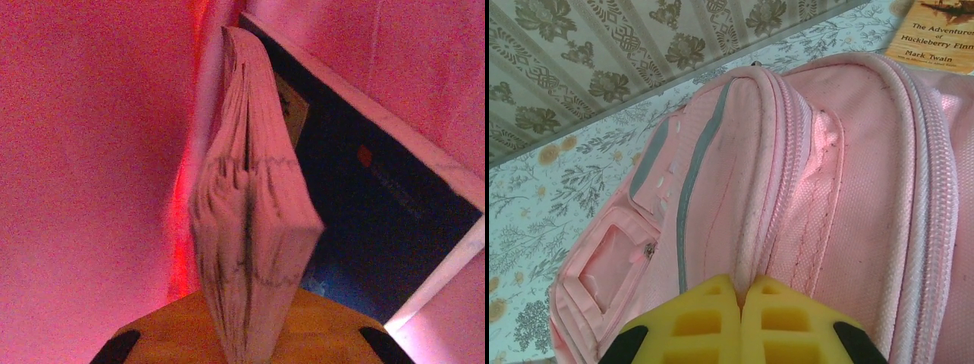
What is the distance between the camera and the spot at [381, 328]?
About 6.3 centimeters
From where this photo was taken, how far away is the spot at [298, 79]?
About 10.6 centimeters
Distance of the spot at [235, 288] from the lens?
About 6.1 centimeters
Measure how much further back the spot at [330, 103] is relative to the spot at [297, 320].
About 2.5 centimeters
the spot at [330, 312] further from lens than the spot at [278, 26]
No
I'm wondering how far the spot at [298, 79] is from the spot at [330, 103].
About 1.8 centimeters
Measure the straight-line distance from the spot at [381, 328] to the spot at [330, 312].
About 1.1 centimeters
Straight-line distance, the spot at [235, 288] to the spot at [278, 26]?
About 10.9 centimeters
